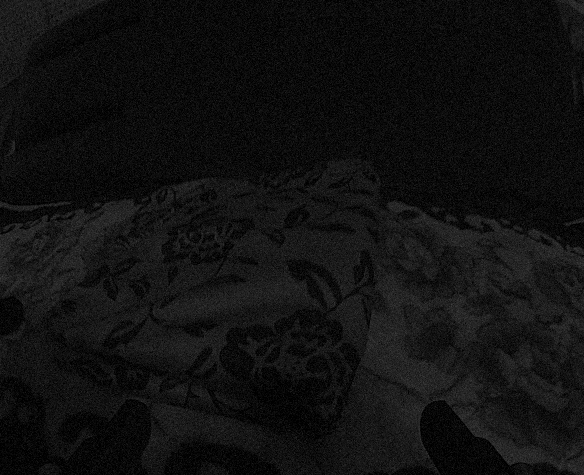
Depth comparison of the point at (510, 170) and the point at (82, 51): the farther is the point at (82, 51).
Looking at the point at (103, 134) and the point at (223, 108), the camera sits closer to the point at (223, 108).
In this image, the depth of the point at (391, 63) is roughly 0.457 meters.
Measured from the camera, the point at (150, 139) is 0.520 meters away.
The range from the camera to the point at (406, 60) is 0.452 meters.
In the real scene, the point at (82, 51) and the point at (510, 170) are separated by 0.979 meters, point to point.
